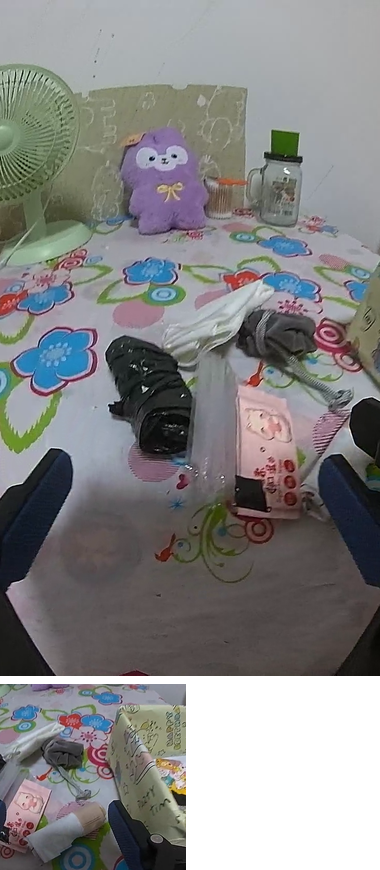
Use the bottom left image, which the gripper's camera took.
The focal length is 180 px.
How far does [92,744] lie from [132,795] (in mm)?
157

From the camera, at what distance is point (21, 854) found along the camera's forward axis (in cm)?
17.3

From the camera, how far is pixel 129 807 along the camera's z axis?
0.186 metres

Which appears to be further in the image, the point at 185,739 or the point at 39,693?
the point at 39,693

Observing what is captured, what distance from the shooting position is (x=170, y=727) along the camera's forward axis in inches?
8.89

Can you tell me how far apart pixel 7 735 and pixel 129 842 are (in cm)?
31.9

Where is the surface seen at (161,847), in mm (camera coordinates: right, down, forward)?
(34, 34, 76)

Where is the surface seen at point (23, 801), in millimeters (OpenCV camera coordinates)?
(-82, 31, 201)

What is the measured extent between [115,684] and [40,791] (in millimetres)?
443

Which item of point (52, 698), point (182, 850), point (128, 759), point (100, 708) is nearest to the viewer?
point (182, 850)

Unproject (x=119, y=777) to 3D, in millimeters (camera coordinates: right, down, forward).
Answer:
(33, 2, 214)

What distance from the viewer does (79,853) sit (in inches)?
7.14

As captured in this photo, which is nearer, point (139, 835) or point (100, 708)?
point (139, 835)

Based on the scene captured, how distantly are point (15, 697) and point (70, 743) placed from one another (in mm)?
340

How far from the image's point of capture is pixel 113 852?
0.601 feet

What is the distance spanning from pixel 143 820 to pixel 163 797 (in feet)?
0.133

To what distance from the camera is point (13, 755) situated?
0.732ft

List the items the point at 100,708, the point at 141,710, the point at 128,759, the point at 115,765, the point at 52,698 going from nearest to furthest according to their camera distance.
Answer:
the point at 128,759, the point at 141,710, the point at 115,765, the point at 100,708, the point at 52,698

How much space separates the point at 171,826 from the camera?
0.360ft

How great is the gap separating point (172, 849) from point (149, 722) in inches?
6.96

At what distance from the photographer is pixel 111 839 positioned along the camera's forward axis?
19.4cm

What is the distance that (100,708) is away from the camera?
40.2cm
